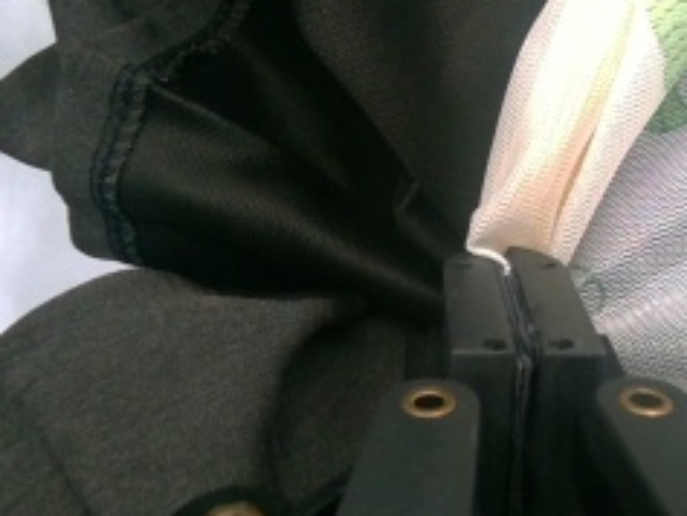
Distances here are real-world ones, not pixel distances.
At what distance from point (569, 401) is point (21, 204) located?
0.694ft

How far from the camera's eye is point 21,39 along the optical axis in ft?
0.952

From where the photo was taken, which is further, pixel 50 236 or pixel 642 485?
pixel 50 236

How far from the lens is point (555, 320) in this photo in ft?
0.283

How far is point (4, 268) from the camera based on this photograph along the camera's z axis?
22.0 centimetres

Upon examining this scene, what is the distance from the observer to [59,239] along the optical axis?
22.5 cm

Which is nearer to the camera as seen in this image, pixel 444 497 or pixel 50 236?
pixel 444 497

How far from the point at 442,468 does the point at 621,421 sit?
20 millimetres

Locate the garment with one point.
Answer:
(268, 131)

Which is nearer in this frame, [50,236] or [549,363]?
[549,363]

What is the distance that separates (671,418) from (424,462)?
0.089 feet

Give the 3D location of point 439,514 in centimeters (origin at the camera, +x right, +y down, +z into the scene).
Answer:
(0.9, 2.3, 5.5)

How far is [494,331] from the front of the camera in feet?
0.280

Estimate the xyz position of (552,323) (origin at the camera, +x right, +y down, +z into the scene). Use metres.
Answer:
(0.030, 0.009, 0.086)

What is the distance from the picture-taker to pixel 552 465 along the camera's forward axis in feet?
0.262

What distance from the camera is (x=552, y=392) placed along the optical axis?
0.080 metres

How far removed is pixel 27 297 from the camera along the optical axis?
8.38 inches
